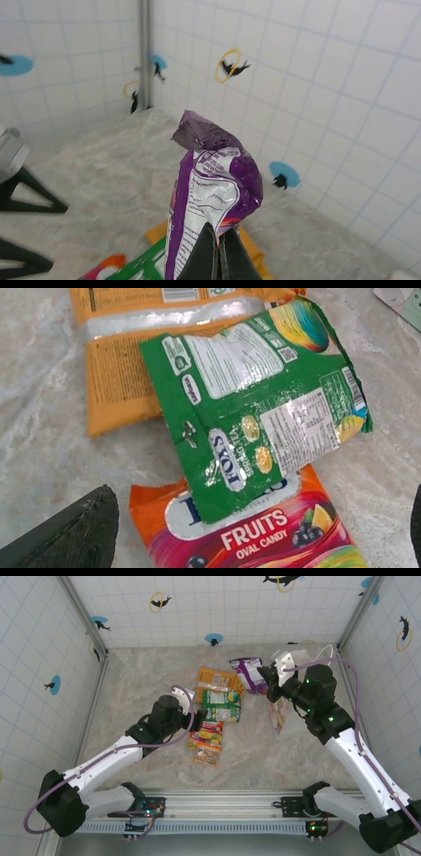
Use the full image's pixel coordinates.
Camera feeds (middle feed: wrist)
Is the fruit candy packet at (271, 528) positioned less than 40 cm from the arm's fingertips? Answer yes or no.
Yes
